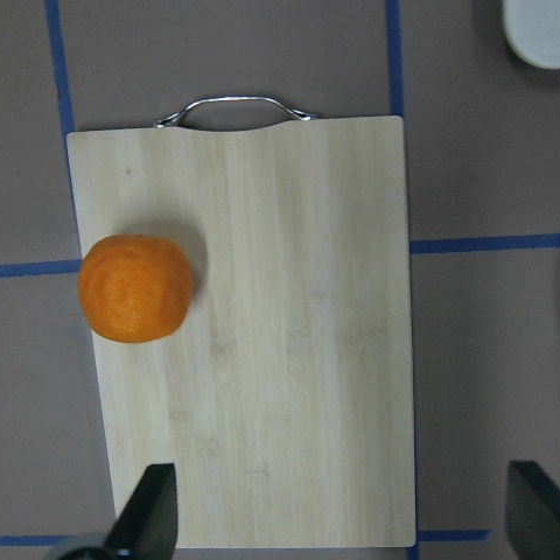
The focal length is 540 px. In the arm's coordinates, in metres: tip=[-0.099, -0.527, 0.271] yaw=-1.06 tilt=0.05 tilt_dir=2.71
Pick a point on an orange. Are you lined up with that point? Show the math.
Orange: at (134, 277)
Going straight down, the gripper lands at: (327, 312)
Offset right in the picture ≈ -0.119 m
Offset up in the picture ≈ 0.038 m
Picture right, in the arm's axes = (cos(yaw), sin(yaw)) = (cos(-1.06), sin(-1.06)) = (0.489, -0.872)
Picture up, in the arm's axes = (-sin(yaw), cos(yaw)) = (0.872, 0.489)
Move = offset right × picture right + offset up × picture up = -0.119 × (0.489, -0.872) + 0.038 × (0.872, 0.489) = (-0.025, 0.122) m
New position = tip + move = (-0.099, -0.527) + (-0.025, 0.122) = (-0.124, -0.405) m
Distance to move = √((-0.025)² + 0.122²) = 0.125 m
Lined up (within 0.02 m)? 0.125 ≥ 0.02, so no
